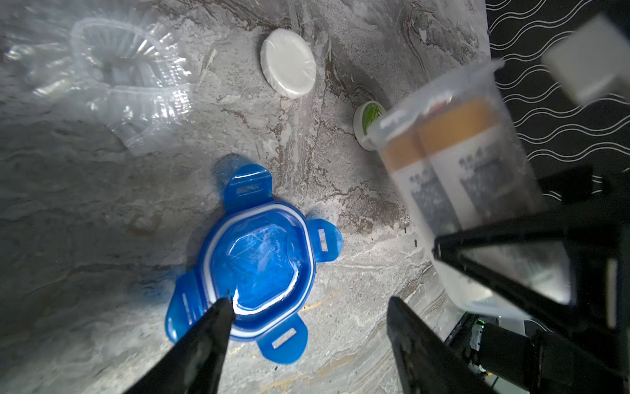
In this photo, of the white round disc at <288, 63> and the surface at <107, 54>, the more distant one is the white round disc at <288, 63>.
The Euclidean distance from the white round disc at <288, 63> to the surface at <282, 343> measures 18.3 centimeters.
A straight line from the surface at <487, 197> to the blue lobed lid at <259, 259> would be 14.7 centimeters long.
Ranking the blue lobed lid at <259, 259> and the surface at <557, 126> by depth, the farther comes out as the surface at <557, 126>.
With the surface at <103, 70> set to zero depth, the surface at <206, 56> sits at 2.9 centimeters.
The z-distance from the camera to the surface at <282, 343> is 15.0 centimeters.
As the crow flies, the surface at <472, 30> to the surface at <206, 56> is 50.0 centimeters.
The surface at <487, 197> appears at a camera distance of 13.1 centimeters.
